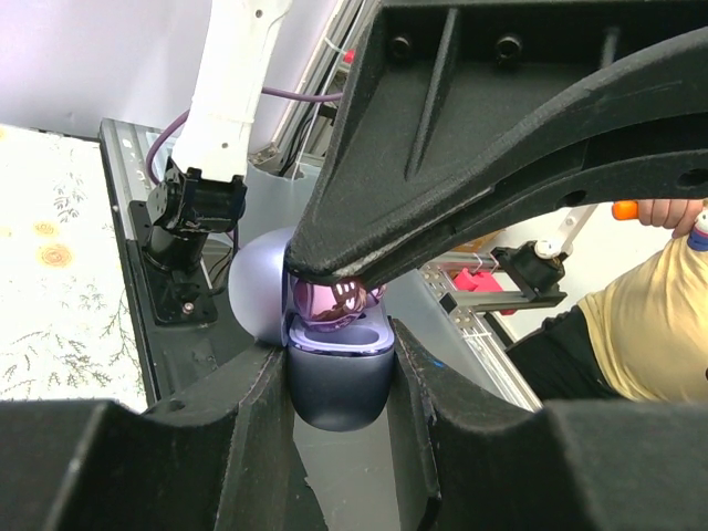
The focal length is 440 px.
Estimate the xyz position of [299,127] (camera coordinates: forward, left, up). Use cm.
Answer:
(77.4, 8.2, 25.3)

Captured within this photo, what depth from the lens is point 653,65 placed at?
92mm

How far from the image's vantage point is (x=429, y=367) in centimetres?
9.6

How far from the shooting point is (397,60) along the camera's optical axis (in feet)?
0.421

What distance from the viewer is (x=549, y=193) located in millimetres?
119

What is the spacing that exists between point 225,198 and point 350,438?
0.295m

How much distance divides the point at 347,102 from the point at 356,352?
66mm

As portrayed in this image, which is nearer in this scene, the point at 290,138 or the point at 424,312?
the point at 424,312

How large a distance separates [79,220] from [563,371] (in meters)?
1.026

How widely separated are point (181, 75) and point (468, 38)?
65.9cm

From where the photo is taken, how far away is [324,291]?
106 millimetres

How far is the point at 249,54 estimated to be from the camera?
0.383m

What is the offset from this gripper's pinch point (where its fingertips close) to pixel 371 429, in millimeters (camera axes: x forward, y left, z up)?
(358, -32, -170)

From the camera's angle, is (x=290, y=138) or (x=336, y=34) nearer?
(x=336, y=34)

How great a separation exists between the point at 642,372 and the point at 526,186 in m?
1.002

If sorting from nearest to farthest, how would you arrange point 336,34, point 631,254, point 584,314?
1. point 336,34
2. point 584,314
3. point 631,254

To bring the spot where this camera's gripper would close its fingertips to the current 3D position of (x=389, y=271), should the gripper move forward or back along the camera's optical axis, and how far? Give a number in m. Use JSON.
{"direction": "back", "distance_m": 0.036}

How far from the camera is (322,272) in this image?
10.3 cm

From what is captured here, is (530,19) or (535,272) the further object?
(535,272)

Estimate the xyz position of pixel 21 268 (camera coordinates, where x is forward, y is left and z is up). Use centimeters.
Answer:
(42.9, 32.4, 0.1)

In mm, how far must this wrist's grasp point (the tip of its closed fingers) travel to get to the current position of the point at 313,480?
339

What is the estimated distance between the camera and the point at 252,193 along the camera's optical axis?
731mm

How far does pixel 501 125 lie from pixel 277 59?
0.680m

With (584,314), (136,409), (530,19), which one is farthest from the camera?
(584,314)

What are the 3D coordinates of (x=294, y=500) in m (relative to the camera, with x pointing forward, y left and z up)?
(0.403, 0.047, -0.216)

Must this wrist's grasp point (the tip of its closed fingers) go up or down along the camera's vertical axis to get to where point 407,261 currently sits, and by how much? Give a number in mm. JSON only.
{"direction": "up", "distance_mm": 20}

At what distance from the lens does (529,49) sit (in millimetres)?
114
